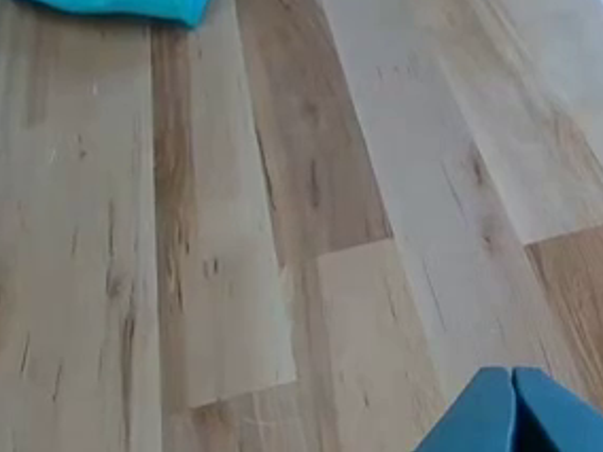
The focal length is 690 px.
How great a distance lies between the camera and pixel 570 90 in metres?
0.29

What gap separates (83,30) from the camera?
1.291ft

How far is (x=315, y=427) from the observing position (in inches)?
8.40

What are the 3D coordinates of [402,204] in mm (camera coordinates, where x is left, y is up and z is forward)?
(-40, 8, 267)

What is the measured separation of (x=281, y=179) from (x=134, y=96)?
0.10 metres

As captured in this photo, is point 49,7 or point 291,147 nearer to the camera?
point 291,147

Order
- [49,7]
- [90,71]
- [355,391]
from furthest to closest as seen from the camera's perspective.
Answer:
1. [49,7]
2. [90,71]
3. [355,391]

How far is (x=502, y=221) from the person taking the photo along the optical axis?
251mm

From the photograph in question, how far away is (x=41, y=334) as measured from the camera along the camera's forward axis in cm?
26.3

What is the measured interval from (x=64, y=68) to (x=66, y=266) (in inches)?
5.14

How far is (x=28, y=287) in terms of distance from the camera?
0.28 meters

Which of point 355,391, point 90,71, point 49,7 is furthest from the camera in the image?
point 49,7

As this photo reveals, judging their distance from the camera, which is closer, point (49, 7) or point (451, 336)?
point (451, 336)

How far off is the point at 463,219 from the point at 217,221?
96mm

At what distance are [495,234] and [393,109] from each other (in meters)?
0.09

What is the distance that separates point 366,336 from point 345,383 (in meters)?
0.02

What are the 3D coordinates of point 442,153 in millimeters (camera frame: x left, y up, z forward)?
(-59, 30, 282)

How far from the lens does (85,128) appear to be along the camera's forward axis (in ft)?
1.10

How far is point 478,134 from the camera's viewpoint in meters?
0.28

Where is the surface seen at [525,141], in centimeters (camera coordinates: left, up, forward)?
(-9.3, 3.6, 27.7)

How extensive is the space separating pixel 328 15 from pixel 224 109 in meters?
0.08

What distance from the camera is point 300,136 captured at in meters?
0.31

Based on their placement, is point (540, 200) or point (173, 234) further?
point (173, 234)
